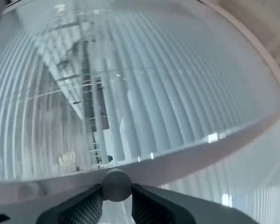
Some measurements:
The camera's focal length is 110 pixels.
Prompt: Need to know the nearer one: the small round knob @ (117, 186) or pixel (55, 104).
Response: small round knob @ (117, 186)

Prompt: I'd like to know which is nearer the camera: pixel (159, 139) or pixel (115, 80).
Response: pixel (159, 139)

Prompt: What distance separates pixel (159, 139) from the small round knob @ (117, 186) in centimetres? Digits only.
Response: 9.7

